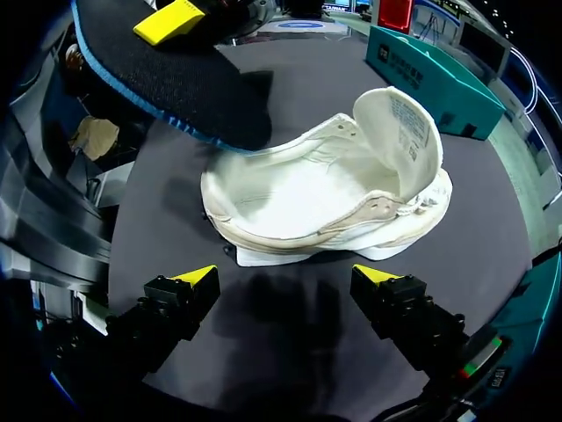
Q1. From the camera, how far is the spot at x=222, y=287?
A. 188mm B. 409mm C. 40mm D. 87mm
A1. A. 188mm

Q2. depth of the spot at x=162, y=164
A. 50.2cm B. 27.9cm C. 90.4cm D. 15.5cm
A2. B. 27.9cm

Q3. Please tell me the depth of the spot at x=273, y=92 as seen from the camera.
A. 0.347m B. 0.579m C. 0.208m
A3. A. 0.347m

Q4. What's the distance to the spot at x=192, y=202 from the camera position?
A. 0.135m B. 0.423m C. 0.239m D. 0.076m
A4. C. 0.239m

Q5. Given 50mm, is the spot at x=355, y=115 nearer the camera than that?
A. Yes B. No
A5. B. No

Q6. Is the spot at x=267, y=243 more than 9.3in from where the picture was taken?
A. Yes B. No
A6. B. No

